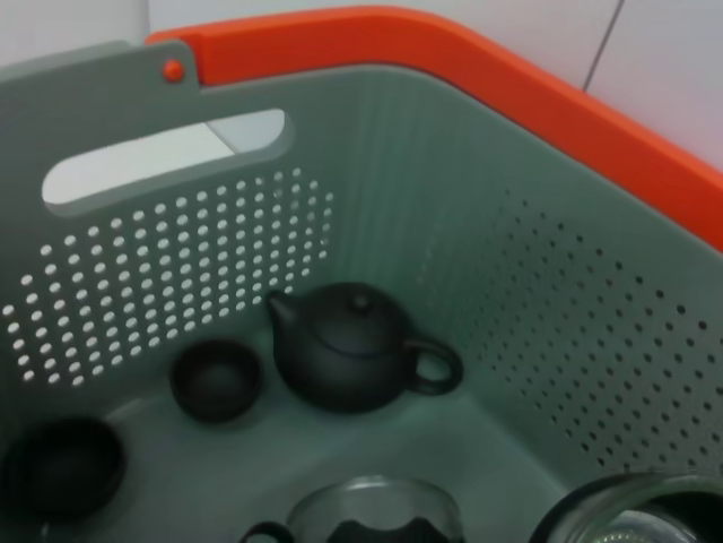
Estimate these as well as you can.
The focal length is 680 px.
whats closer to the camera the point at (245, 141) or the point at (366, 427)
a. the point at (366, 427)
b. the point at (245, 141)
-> a. the point at (366, 427)
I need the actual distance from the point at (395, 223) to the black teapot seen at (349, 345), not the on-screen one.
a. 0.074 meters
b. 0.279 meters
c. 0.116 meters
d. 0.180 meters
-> a. 0.074 meters
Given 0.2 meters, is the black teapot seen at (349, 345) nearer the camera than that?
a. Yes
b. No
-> b. No
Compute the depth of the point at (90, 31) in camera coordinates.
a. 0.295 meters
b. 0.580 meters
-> b. 0.580 meters
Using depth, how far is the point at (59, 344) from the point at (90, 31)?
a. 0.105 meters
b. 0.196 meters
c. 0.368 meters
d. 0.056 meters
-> c. 0.368 meters
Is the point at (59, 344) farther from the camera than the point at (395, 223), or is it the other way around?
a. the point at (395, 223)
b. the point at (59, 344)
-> a. the point at (395, 223)
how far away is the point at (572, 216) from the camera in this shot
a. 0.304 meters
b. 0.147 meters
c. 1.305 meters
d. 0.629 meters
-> a. 0.304 meters
